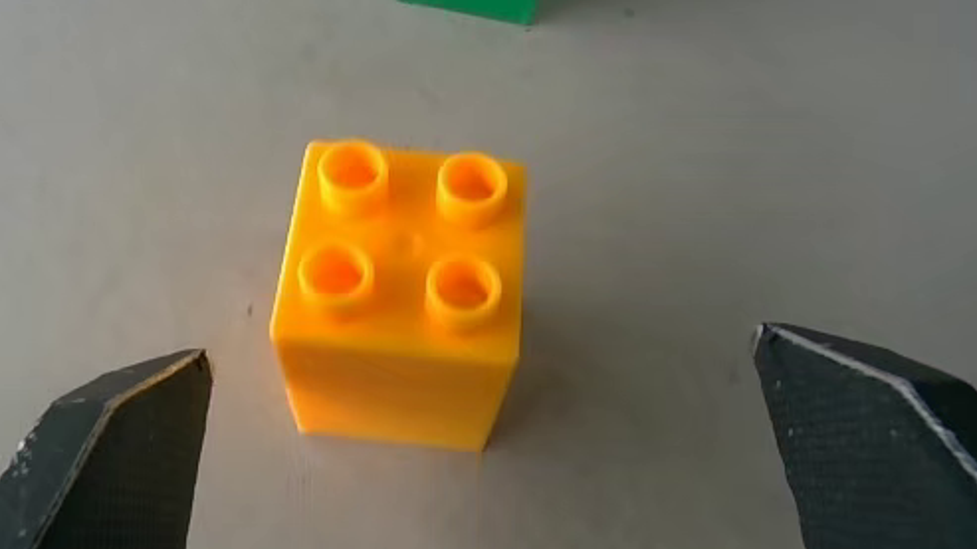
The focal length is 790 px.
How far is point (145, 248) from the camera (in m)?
0.144
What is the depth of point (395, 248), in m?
0.101
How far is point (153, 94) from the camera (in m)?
0.161
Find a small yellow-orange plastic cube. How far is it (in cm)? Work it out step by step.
Location: (397, 316)
Edges: (280, 281), (519, 306)
Apparent size = √((519 - 280)² + (306 - 281)²) = 240 px
Physical size ≈ 3.0 cm
Distance = focal length × physical size / apparent size = 790 × 3.0 / 240 = 9.9 cm
